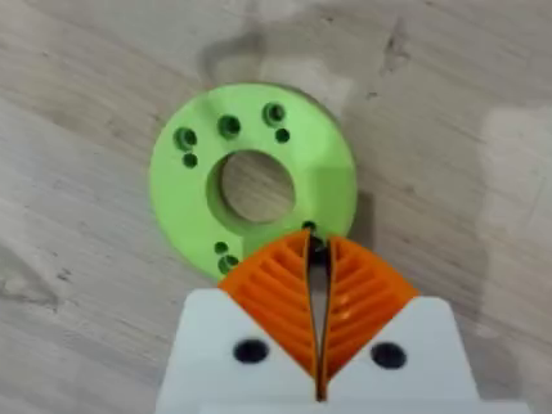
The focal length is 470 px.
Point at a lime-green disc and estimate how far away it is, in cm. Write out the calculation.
Position in the image: (261, 117)
Edges: (154, 205), (343, 139)
Size in pixels = sqrt((343 - 154)**2 + (205 - 139)**2) = 200 px
True size ~ 8.7 cm
Distance = focal length * true size / size in pixels = 470 * 8.7 / 200 = 20.4 cm
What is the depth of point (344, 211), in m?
0.202
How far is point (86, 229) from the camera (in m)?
0.233
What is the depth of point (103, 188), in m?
0.226
